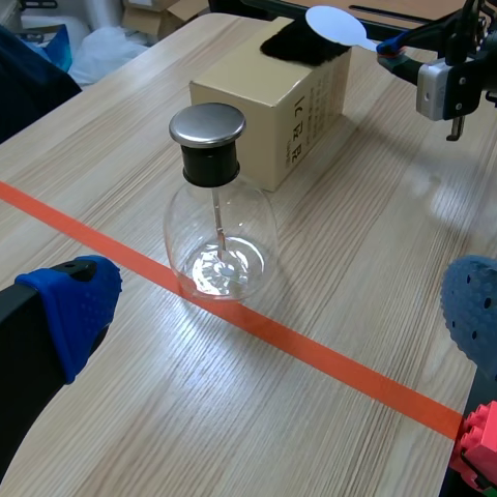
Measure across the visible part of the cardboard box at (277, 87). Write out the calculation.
True size ~ 13.1 cm
Edges: (244, 43), (317, 140)
Size in pixels = sqrt((317 - 244)**2 + (140 - 43)**2) = 121 px
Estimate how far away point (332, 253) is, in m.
0.383
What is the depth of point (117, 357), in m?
0.327
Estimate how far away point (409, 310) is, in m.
0.341
